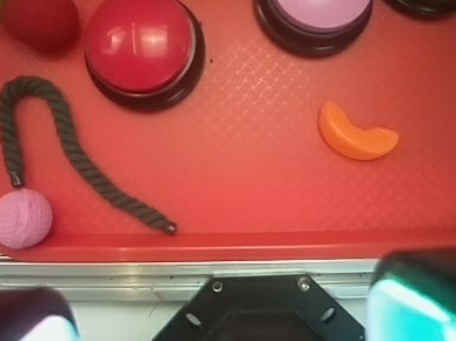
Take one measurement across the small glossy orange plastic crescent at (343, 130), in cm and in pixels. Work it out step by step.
Actual span: about 5.5 cm
Edge pixels: (319, 119), (388, 152)
Span in pixels = sqrt((388 - 319)^2 + (152 - 119)^2) = 76 px
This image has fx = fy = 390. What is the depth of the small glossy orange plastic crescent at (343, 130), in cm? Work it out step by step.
Distance = focal length * actual span / span in pixels = 390 * 5.5 / 76 = 28.2 cm
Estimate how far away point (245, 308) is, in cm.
27.1
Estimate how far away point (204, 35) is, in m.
0.29
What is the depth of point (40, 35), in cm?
26.8
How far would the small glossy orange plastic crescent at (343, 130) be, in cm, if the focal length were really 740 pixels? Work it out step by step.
Distance = focal length * actual span / span in pixels = 740 * 5.5 / 76 = 53.6 cm
